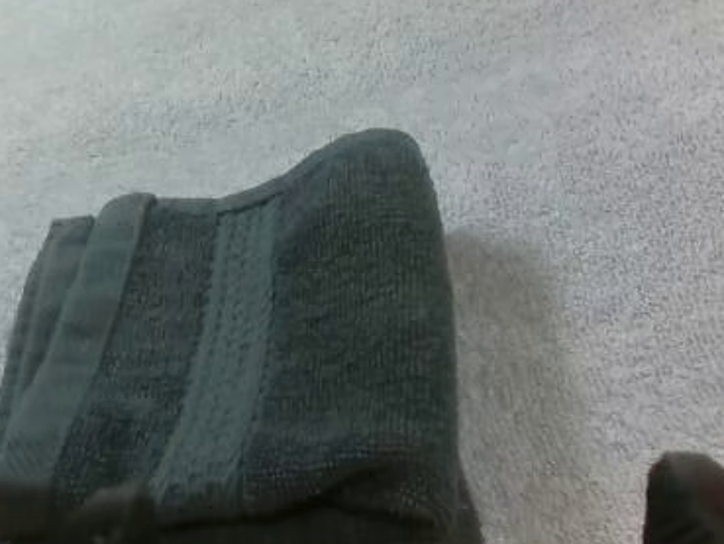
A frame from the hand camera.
Need depth of the surface at (599, 509) from the camera.
Answer: 29.8cm from the camera.
Find the depth of the surface at (338, 407).
Answer: 27.6cm, roughly.
camera to the surface at (520, 338) distance pls
Answer: Roughly 34.1cm from the viewpoint.
